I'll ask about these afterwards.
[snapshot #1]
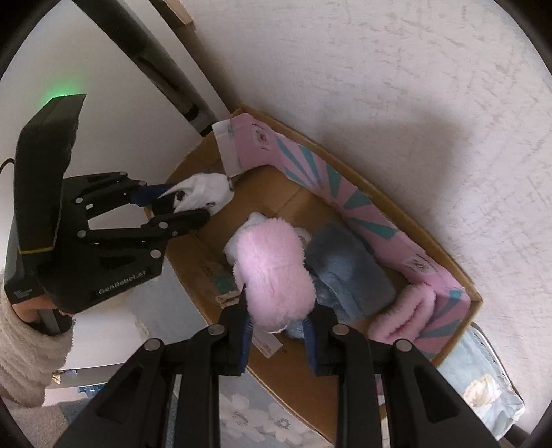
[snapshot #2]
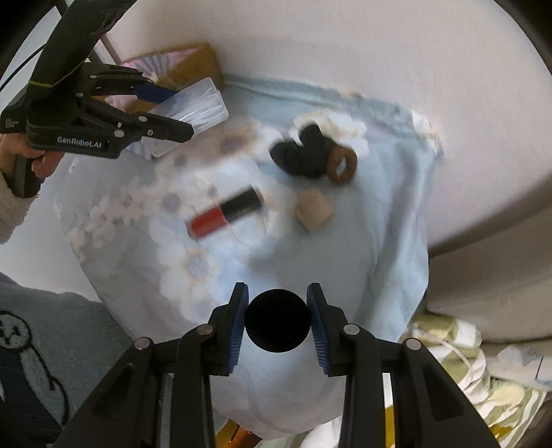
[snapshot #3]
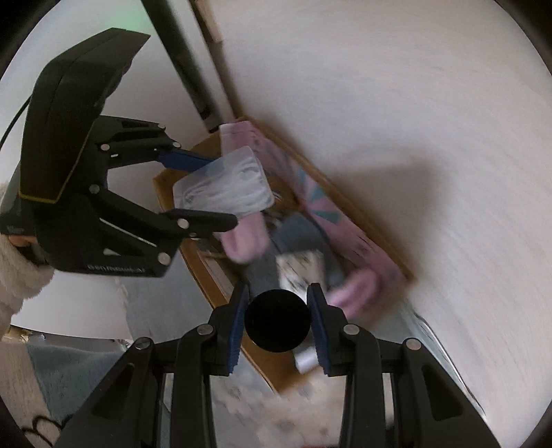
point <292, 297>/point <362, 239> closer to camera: point <292, 297>
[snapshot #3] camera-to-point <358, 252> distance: 0.22 meters
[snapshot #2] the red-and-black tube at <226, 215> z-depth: 0.22 meters
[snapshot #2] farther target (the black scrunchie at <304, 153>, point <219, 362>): the black scrunchie at <304, 153>
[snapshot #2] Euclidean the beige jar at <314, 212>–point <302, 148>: 0.07 meters
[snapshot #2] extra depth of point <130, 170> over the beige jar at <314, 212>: 0.07 meters
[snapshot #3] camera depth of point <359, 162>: 0.17 meters
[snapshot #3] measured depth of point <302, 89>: 0.17 meters
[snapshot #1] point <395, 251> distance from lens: 0.18 meters
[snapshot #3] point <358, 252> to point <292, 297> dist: 0.14 meters
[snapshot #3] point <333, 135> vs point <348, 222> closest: point <333, 135>
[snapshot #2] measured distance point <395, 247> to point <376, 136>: 0.15 meters
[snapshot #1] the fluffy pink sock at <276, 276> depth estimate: 0.09 meters
